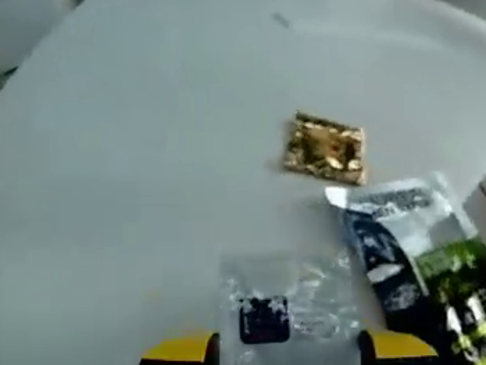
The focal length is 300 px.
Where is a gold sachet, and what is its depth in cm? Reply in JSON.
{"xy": [325, 147], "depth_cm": 22.7}
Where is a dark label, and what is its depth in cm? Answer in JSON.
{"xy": [279, 311], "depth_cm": 12.6}
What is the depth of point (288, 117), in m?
0.248
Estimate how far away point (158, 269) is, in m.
0.160
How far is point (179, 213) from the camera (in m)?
0.183
